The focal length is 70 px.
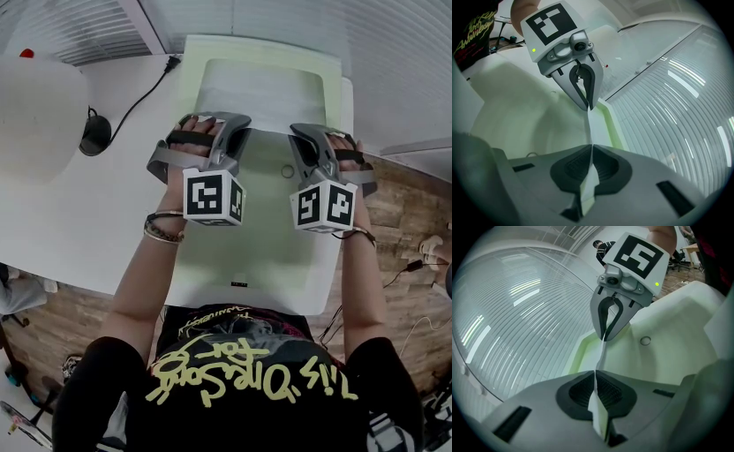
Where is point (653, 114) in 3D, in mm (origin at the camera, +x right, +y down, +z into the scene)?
(229, 8, 201)

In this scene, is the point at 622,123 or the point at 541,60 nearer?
the point at 541,60

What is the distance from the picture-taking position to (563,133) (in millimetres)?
144

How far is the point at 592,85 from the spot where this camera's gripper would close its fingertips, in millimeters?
108

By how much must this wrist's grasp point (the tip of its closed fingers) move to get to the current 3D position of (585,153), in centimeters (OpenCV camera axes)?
(-0.3, 0.4, -2.3)

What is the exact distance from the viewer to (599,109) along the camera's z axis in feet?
0.947

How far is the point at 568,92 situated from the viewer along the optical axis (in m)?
0.111

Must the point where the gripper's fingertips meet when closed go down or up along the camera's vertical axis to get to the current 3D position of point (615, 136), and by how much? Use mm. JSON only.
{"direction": "down", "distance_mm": 33}

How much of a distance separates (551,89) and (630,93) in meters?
0.341

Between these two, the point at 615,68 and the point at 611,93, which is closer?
the point at 611,93

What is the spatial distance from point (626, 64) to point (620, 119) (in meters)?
0.384

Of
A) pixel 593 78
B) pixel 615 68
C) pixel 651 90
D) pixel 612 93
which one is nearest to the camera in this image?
pixel 593 78

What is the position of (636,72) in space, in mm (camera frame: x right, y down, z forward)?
(227, -207, 277)

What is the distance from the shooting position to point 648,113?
8.57 inches

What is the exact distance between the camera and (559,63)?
3.44 inches

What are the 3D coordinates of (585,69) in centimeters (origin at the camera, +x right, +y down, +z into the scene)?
(-1.4, -8.4, 11.6)

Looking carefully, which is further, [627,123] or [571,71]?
[627,123]

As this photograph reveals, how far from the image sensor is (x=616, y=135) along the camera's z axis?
0.702 feet

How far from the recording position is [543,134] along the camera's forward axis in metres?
0.123

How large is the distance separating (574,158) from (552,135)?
99mm

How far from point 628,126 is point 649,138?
3.92 inches

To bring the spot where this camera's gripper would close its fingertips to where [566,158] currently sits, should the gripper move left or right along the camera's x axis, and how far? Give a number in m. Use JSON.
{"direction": "left", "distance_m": 0.020}

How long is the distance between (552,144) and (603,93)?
1.382 feet

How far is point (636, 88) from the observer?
284mm

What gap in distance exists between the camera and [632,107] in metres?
0.276

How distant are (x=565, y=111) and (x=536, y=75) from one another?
167 millimetres

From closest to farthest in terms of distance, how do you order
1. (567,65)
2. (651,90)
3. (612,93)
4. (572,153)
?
1. (572,153)
2. (567,65)
3. (651,90)
4. (612,93)
